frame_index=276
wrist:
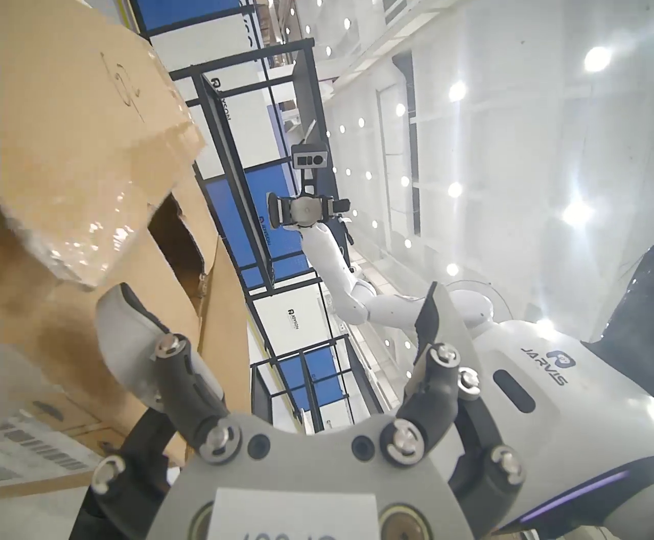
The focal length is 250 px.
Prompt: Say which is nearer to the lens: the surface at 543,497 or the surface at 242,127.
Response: the surface at 543,497

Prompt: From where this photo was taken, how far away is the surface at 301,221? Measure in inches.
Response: about 17 inches

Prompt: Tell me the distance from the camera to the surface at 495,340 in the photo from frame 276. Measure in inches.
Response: about 16 inches

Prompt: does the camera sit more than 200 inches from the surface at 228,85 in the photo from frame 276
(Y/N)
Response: N

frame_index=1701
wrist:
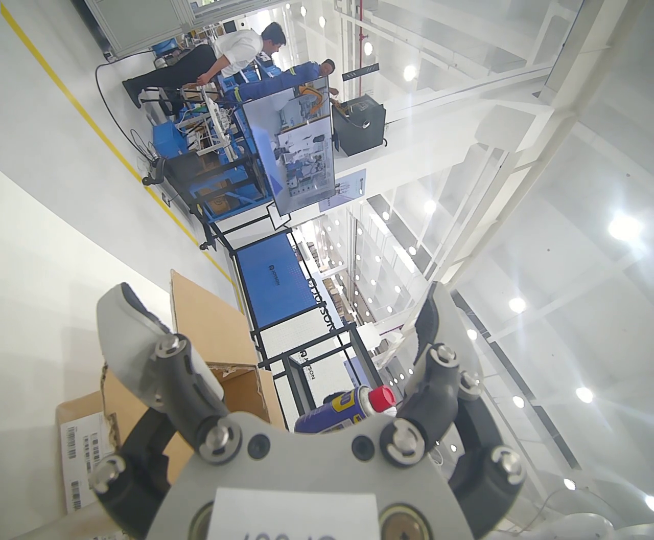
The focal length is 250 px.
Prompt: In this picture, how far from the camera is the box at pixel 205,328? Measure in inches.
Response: about 14 inches

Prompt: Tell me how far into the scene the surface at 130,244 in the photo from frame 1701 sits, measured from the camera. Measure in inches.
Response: about 63 inches

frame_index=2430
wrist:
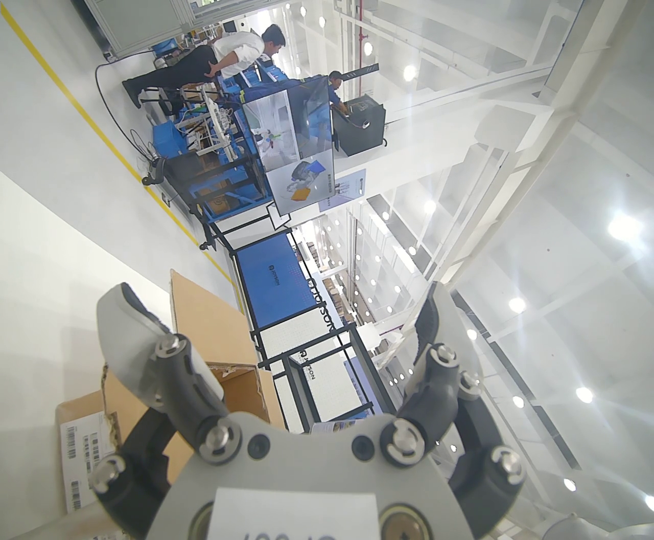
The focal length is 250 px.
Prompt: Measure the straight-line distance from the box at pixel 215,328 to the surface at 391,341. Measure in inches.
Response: about 295 inches

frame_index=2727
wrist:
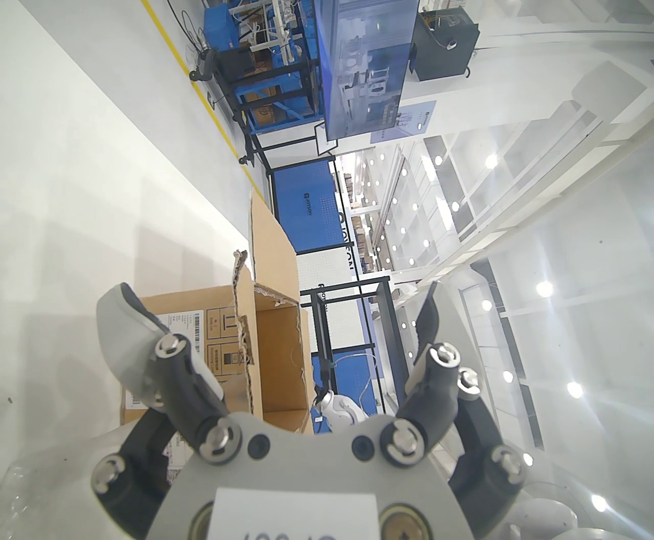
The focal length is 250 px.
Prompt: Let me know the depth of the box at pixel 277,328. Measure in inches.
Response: about 23 inches

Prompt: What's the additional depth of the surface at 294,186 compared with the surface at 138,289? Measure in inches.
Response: about 140 inches

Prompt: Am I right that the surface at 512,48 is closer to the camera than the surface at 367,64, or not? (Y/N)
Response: N

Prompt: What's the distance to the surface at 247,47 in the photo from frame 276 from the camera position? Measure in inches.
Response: about 92 inches

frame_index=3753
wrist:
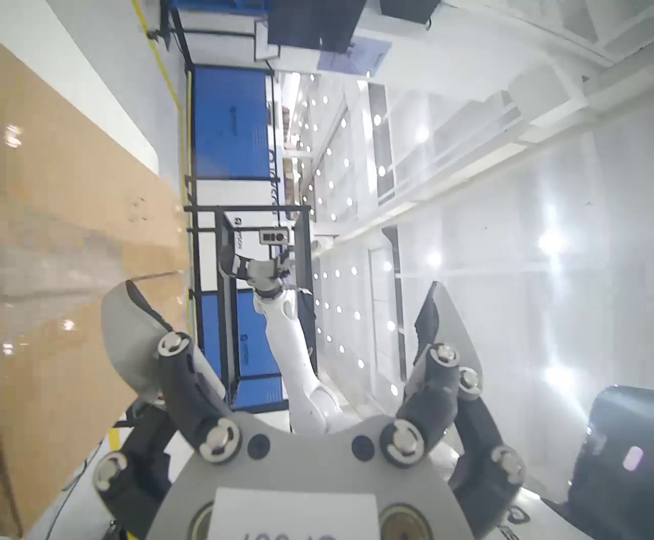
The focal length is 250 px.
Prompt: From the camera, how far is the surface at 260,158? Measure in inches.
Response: about 125 inches

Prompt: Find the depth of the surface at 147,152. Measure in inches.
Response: about 24 inches

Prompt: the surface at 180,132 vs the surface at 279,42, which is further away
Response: the surface at 180,132

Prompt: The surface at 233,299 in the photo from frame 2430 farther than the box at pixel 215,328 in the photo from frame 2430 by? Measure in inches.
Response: about 121 inches

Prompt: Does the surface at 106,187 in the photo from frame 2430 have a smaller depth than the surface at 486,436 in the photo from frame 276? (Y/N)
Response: N

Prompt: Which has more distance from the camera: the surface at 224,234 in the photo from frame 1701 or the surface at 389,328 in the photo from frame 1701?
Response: the surface at 389,328 in the photo from frame 1701

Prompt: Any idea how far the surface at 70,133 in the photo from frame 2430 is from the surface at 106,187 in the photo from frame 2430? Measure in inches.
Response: about 14 inches

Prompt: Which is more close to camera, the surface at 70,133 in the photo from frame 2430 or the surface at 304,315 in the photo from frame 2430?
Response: the surface at 70,133 in the photo from frame 2430

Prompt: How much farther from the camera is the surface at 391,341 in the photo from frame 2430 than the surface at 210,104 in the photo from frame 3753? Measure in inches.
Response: 165 inches

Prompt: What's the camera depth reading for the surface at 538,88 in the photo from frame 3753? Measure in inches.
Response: about 135 inches

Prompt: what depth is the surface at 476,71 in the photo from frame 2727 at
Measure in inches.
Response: about 119 inches

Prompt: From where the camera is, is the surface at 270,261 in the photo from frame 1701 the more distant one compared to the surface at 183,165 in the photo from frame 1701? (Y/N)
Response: Y

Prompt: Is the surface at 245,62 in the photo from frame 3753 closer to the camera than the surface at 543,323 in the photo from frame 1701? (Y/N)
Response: Y

